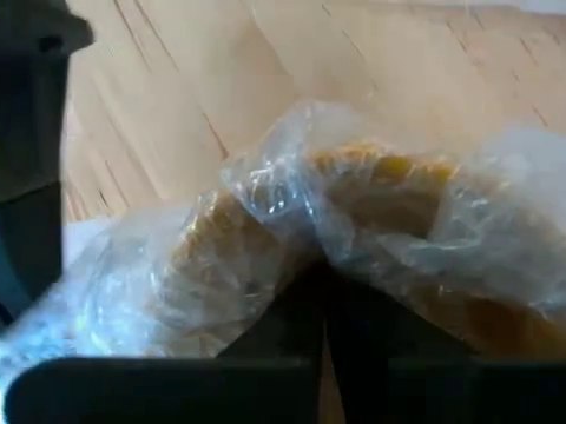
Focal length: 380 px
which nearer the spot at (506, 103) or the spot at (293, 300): spot at (293, 300)
